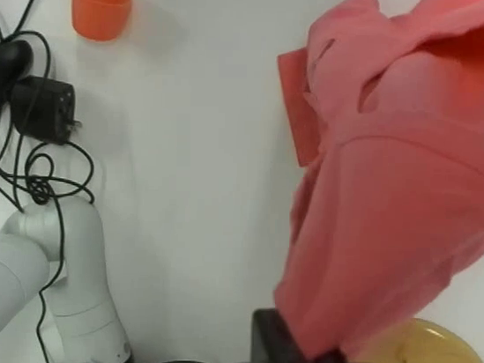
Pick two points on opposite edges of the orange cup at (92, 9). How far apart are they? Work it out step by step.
Physical size ≈ 5.7 cm
Opposite edges: (71, 9), (130, 9)
Size in pixels = 130 − 71 = 59 px
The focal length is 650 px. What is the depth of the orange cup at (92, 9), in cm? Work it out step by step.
Distance from the camera = focal length × physical size ÷ size in pixels = 650 × 5.7 ÷ 59 = 62.8 cm
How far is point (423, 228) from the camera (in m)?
0.162
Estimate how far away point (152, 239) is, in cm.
75.1
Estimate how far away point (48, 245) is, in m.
0.715
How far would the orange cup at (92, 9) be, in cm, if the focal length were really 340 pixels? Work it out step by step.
Distance from the camera = focal length × physical size ÷ size in pixels = 340 × 5.7 ÷ 59 = 32.8 cm
